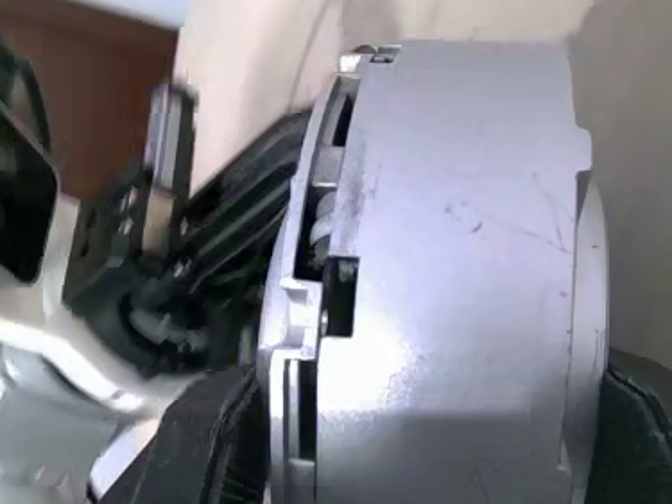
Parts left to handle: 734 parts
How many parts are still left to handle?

There are 734 parts left to handle.

how far away is the point at [292, 266] from the grey housing located at [438, 350]

21 millimeters

How much distance separates the camera from the point at [65, 454]?

232 millimeters

the point at [391, 431] vs the point at [40, 402], which is further away

the point at [40, 402]

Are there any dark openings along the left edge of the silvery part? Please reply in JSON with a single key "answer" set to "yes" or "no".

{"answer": "yes"}

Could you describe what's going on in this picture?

A silvery metal part with a smooth, curved side and several slots along its left edge fills the middle of the view, with dark gripper-like pieces at the lower left and lower right. Behind it on the left is a blurry black and white mechanism, and the background is a beige surface with a reddish-brown patch at the upper left.

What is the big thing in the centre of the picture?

It is a silvery-grey metal housing with a rounded shape and slots in its edge.

